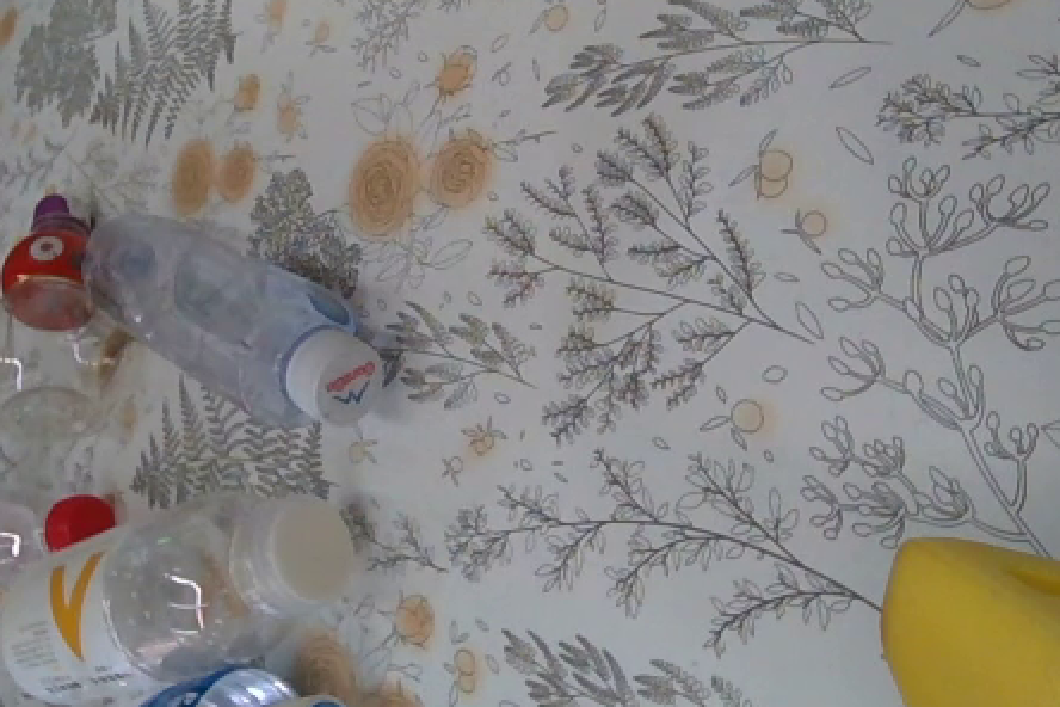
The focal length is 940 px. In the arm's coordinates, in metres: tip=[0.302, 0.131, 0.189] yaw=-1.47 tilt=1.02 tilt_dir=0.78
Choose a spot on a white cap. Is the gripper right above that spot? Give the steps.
White cap: pixel (335, 373)
Where the gripper would land: (966, 533)
Gap right in the picture: about -0.178 m
Gap up in the picture: about 0.054 m
Picture right, in the arm's axes = (cos(yaw), sin(yaw)) = (cos(-1.47), sin(-1.47)) = (0.101, -0.995)
Picture up, in the arm's axes = (-sin(yaw), cos(yaw)) = (0.995, 0.101)
Move = gap right * picture right + gap up * picture up = -0.178 * (0.101, -0.995) + 0.054 * (0.995, 0.101) = (0.036, 0.183) m
Goal = tip + move = (0.302, 0.131) + (0.036, 0.183) = (0.338, 0.314) m
Length of the move = sqrt(0.036^2 + 0.183^2) = 0.187 m
Lined up (within 0.02 m)? 0.187 >= 0.02, so no
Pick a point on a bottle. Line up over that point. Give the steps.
Bottle: pixel (185, 593)
Where the gripper would land: (966, 533)
Gap right in the picture: about -0.250 m
Gap up in the picture: about -0.020 m
Picture right, in the arm's axes = (cos(yaw), sin(yaw)) = (cos(-1.47), sin(-1.47)) = (0.101, -0.995)
Picture up, in the arm's axes = (-sin(yaw), cos(yaw)) = (0.995, 0.101)
Move = gap right * picture right + gap up * picture up = -0.250 * (0.101, -0.995) + (-0.020) * (0.995, 0.101) = (-0.045, 0.247) m
Goal = tip + move = (0.302, 0.131) + (-0.045, 0.247) = (0.257, 0.378) m
Length of the move = sqrt((-0.045)^2 + 0.247^2) = 0.251 m
Lined up before moving (within 0.02 m)? 0.251 >= 0.02, so no
